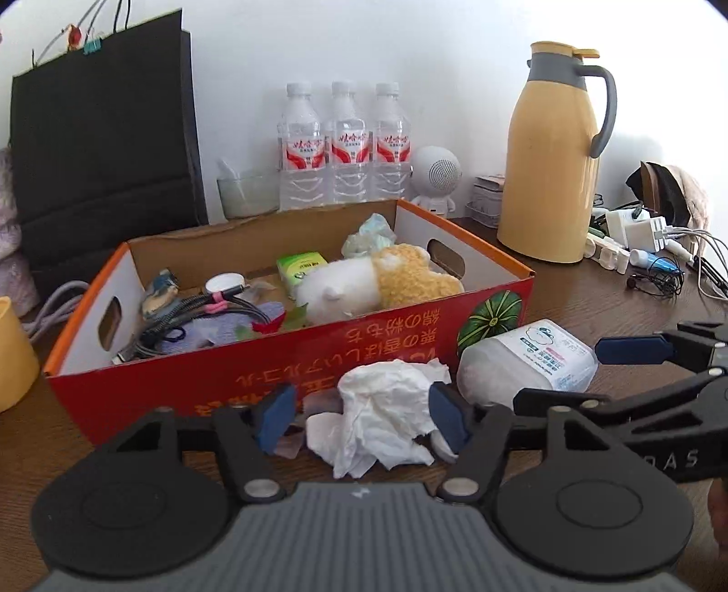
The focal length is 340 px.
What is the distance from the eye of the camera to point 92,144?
0.256m

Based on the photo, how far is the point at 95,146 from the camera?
26.0 cm

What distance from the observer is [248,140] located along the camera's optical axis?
420 millimetres

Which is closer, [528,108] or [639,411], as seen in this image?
[639,411]

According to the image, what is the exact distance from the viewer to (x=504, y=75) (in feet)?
1.574

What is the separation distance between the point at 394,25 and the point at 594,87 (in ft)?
1.707

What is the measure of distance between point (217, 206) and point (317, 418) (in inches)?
14.43

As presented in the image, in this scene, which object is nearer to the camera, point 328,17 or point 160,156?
point 160,156

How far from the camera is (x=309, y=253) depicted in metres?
0.379

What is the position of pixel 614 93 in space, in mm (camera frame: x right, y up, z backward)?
(305, 255, -264)

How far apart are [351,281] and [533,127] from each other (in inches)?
12.90

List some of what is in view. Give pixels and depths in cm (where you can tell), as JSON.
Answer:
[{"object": "black paper bag", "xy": [105, 137], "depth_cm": 26.0}, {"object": "glass cup", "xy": [246, 194]}, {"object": "yellow thermos jug", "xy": [555, 155], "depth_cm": 35.4}, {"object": "crumpled white tissue", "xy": [387, 419], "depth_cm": 17.5}, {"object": "red cardboard box", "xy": [319, 360], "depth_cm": 18.4}, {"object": "plush toy", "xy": [378, 280], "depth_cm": 26.5}]

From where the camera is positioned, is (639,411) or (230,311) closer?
(639,411)

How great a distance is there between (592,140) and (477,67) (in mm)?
266

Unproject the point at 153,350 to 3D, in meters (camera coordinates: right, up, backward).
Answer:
(-0.164, -0.036, -0.229)

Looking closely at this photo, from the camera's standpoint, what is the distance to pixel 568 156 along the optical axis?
1.134 ft

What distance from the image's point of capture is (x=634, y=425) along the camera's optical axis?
0.265 feet

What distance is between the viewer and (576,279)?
14.99 inches
